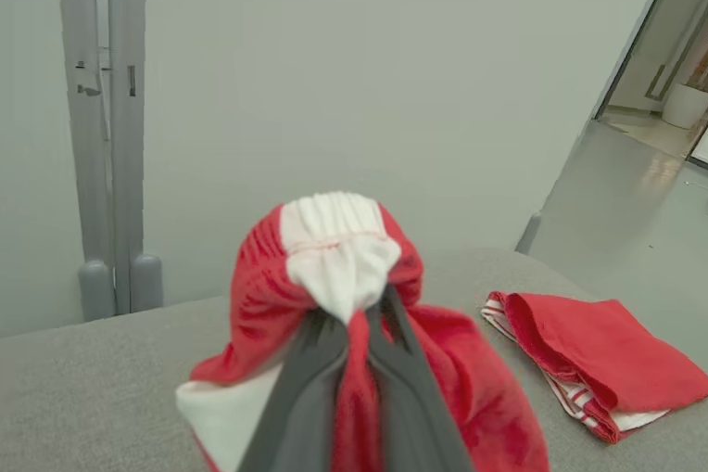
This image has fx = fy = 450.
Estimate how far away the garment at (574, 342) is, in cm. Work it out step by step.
Real span ~ 16.9 cm
Endpoints: (514, 293), (664, 414)
Apparent span = sqrt((664 - 514)**2 + (414 - 293)**2) = 193 px
Distance from the camera = focal length * real span / apparent span = 450 * 16.9 / 193 = 39.4 cm
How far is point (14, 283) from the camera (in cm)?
57.4
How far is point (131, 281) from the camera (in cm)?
66.4
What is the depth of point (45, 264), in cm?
58.4
